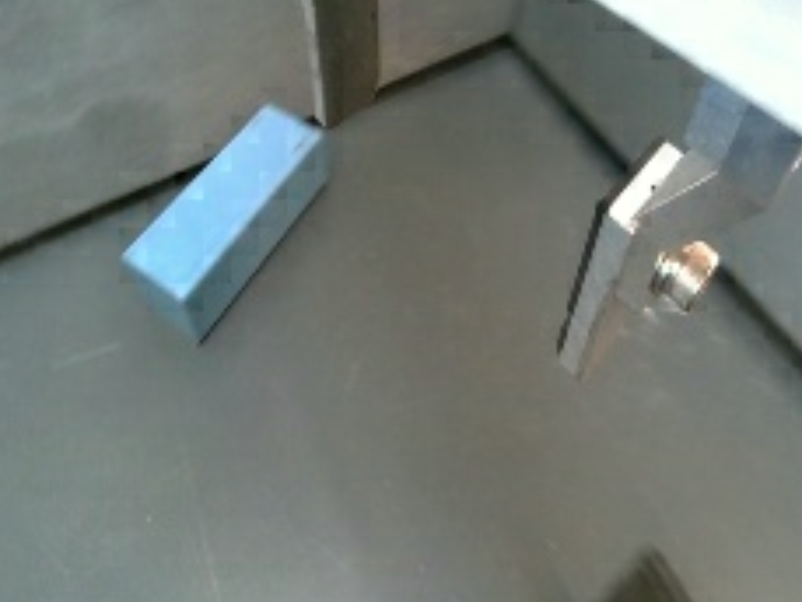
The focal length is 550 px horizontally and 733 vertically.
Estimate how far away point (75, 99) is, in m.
0.28
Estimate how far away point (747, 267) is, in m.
0.26
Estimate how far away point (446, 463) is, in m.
0.23
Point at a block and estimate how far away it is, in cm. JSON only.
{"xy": [229, 218], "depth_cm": 25.8}
